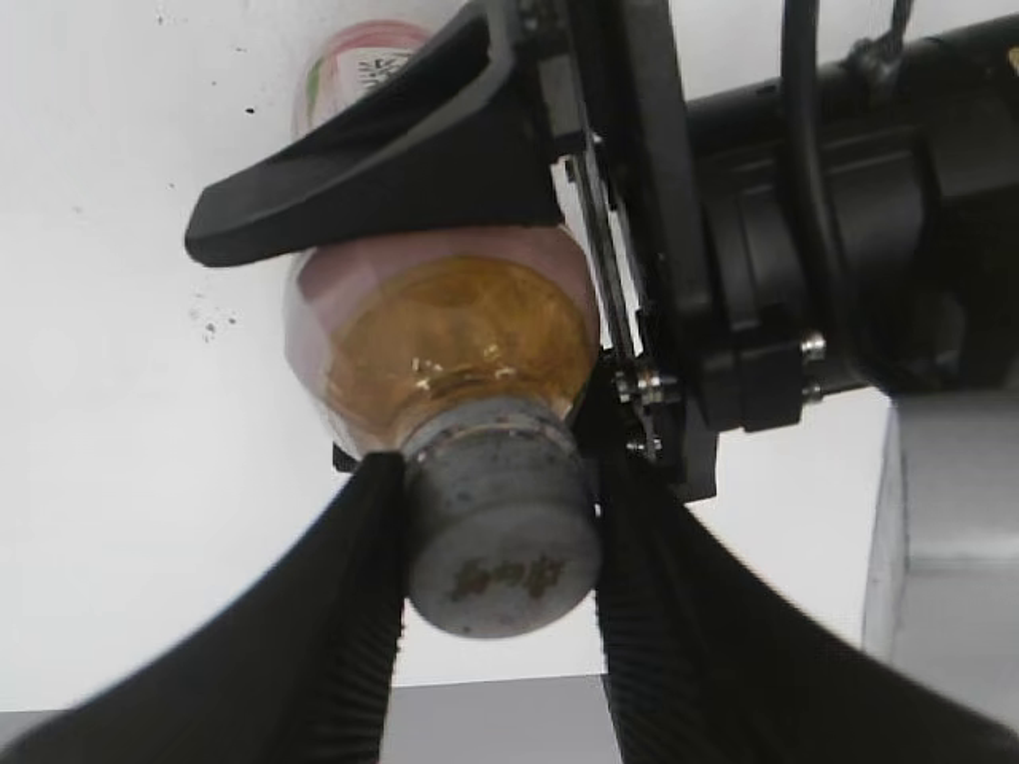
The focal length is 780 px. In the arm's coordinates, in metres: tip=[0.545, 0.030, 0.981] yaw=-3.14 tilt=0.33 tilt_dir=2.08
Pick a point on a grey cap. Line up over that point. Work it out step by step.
Grey cap: at (495, 532)
Going straight down, the gripper lands at: (505, 516)
Gap right in the image ~ -0.003 m
Gap up in the image ~ 0.010 m (as if seen from straight overhead; perspective puts the point's pixel below the landing spot)
Image right, in the arm's axes = (cos(yaw), sin(yaw)) = (cos(-3.14), sin(-3.14)) = (-1.000, -0.002)
Image up, in the arm's axes = (-sin(yaw), cos(yaw)) = (0.002, -1.000)
Move = gap right * image right + gap up * image up = -0.003 * (-1.000, -0.002) + 0.010 * (0.002, -1.000) = (0.003, -0.010) m
New position = tip + move = (0.545, 0.030) + (0.003, -0.010) = (0.548, 0.020) m
Distance to move = sqrt(0.003**2 + (-0.010)**2) = 0.010 m
Lined up to begin with (within 0.02 m)? 0.010 < 0.02, so yes
